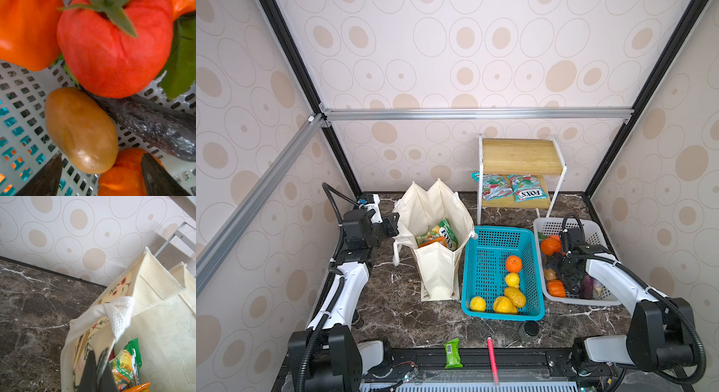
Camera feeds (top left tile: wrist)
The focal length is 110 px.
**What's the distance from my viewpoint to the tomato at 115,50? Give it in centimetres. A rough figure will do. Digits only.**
5

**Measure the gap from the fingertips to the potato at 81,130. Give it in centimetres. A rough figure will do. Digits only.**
3

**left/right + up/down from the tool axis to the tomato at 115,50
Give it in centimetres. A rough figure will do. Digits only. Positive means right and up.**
1, 8

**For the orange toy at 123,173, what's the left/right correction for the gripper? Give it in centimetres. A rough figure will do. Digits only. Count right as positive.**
2

